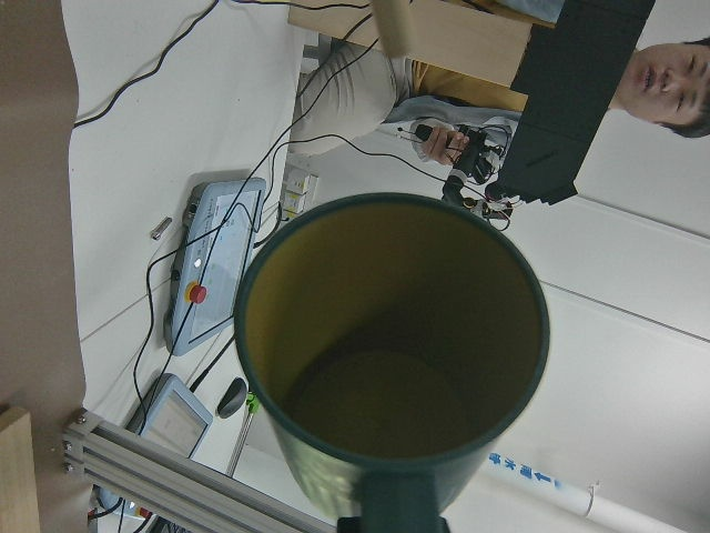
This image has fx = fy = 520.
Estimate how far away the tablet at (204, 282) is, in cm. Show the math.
Physical span ≈ 31.0 cm
Opposite edges: (180, 356), (239, 180)
Apparent span = √((239 - 180)² + (356 - 180)²) = 186 px
Depth = focal length · physical span / apparent span = 520 · 31.0 / 186 = 86.7 cm
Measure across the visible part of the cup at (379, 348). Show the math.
Physical span ≈ 7.0 cm
Opposite edges: (255, 256), (497, 436)
Apparent span = √((497 - 255)² + (436 - 256)²) = 302 px
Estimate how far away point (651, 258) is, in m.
2.169
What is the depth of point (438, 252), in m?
0.153
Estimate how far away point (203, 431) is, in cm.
110.3
